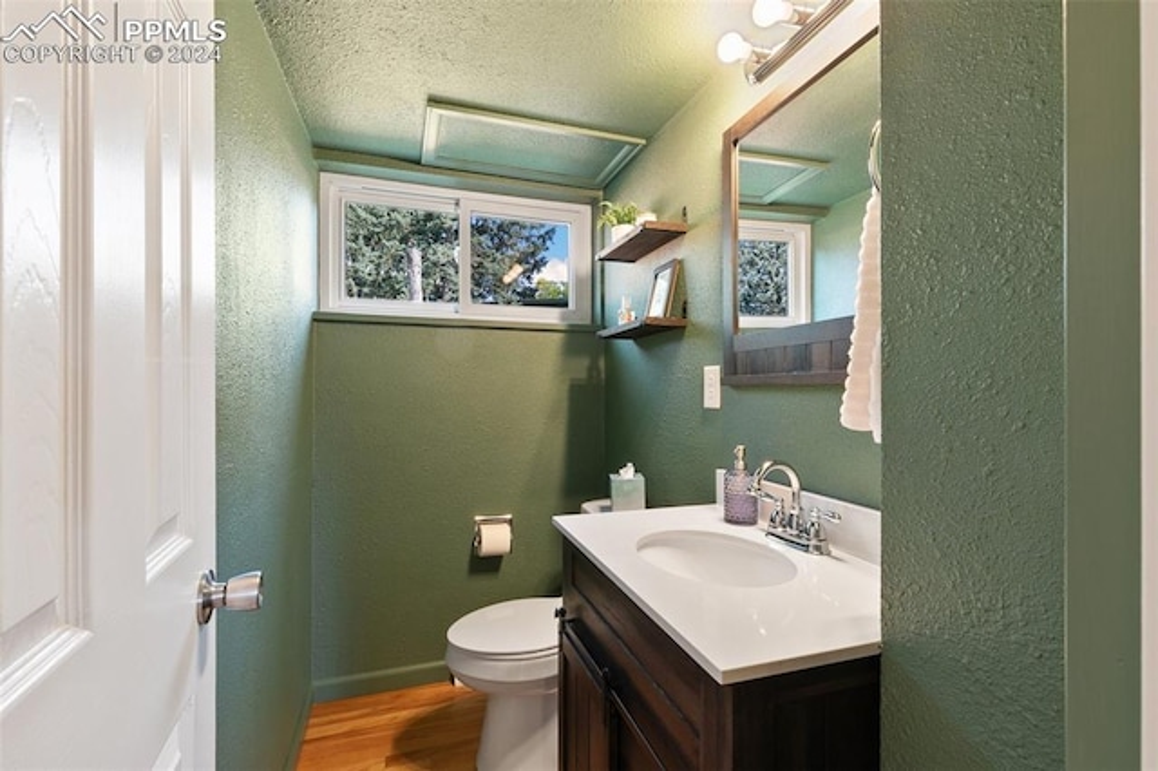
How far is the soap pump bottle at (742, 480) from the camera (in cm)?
125.3
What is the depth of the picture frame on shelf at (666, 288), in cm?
171.0
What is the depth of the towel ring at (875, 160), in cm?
84.5
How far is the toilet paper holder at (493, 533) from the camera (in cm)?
213.9
